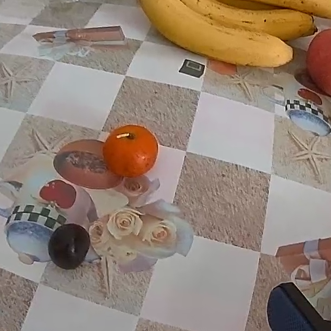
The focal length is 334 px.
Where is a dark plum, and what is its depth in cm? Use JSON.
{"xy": [68, 245], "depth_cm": 18.6}
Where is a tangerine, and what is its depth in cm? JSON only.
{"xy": [130, 150], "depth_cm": 21.0}
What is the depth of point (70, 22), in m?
0.323
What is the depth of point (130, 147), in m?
0.210
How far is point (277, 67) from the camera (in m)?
0.292
